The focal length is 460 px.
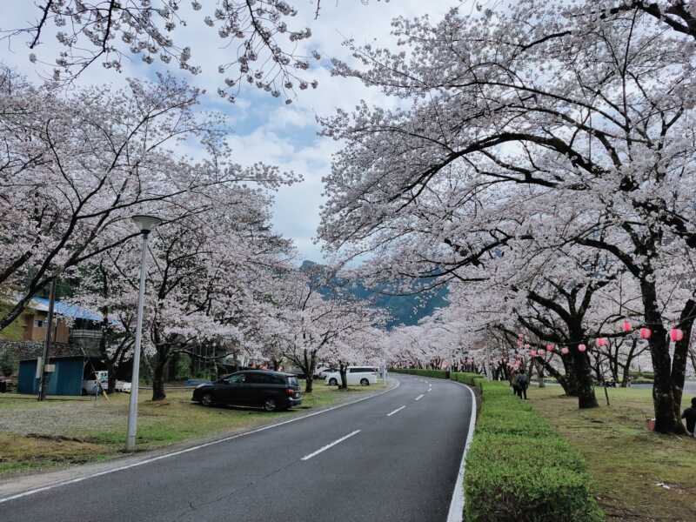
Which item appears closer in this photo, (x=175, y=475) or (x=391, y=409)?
(x=175, y=475)

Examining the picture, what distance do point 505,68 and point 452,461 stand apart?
24.4 ft

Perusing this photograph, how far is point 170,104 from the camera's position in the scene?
1140 cm

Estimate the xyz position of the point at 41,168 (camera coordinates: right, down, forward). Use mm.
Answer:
(-7587, -2292, 11461)

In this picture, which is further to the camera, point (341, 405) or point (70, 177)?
point (341, 405)

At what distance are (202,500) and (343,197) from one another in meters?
5.96

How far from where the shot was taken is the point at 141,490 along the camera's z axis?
6.97 m

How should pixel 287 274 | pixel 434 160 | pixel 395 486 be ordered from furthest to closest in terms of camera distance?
pixel 287 274 → pixel 434 160 → pixel 395 486

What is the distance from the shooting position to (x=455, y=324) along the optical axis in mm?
39156

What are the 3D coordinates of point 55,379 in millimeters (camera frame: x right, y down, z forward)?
(-16875, 6845, 26703)

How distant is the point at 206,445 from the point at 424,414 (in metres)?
9.84

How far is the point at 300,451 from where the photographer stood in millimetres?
10336

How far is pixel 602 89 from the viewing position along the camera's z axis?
950 centimetres

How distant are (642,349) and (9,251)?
4085cm

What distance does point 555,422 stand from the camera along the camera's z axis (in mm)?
15820

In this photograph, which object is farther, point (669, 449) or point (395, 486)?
point (669, 449)

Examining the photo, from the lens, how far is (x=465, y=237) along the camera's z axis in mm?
13883

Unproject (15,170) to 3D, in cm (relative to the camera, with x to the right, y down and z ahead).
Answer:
(-814, -220, 1134)

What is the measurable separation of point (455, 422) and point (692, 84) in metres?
12.3

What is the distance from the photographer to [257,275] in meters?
20.6

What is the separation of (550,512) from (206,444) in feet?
31.8

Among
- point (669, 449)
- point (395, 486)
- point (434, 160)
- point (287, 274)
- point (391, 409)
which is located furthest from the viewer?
point (287, 274)

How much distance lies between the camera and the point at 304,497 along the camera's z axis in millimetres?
6605
